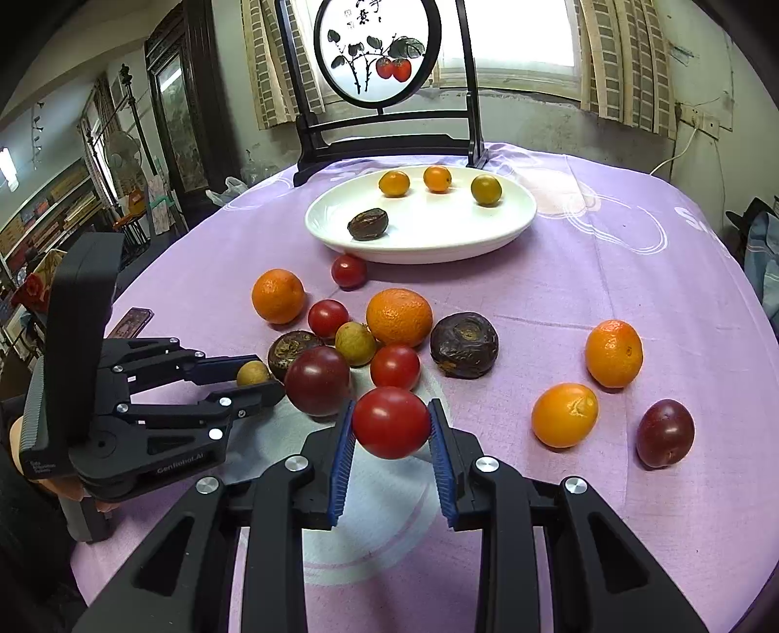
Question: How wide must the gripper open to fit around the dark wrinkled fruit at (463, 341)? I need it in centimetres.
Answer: ~4.3cm

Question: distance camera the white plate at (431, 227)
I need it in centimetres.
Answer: ~30.9cm

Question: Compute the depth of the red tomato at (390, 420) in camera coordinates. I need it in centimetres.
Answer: ~10.2cm

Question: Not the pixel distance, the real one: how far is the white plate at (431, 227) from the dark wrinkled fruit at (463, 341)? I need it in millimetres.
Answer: ~177mm

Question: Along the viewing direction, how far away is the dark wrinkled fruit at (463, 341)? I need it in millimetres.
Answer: ~177mm

